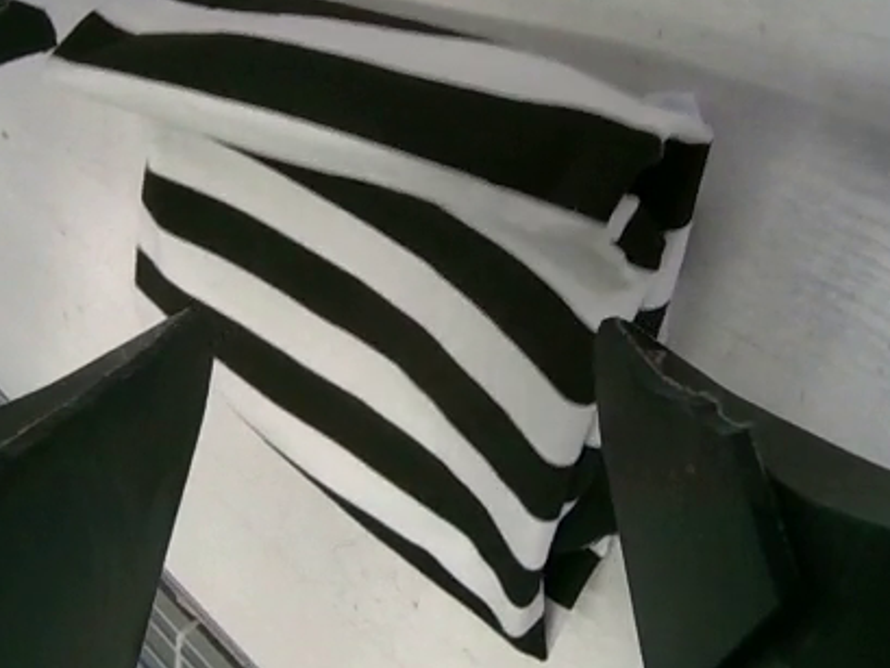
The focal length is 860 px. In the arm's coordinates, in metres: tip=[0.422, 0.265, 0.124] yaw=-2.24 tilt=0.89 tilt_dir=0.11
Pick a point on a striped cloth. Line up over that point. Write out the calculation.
Striped cloth: pixel (344, 142)
Where the gripper would land: (580, 257)
Error right in the picture ~ -0.056 m
Error up in the picture ~ 0.021 m
Picture right, in the arm's axes = (cos(yaw), sin(yaw)) = (cos(-2.24), sin(-2.24)) = (-0.620, -0.784)
Picture up, in the arm's axes = (-sin(yaw), cos(yaw)) = (0.784, -0.620)
Move = error right * picture right + error up * picture up = -0.056 * (-0.620, -0.784) + 0.021 * (0.784, -0.620) = (0.051, 0.031) m
Target = tip + move = (0.422, 0.265) + (0.051, 0.031) = (0.473, 0.296) m
Distance to move = sqrt(0.051**2 + 0.031**2) = 0.060 m
Already lined up (within 0.02 m)? 0.060 >= 0.02, so no
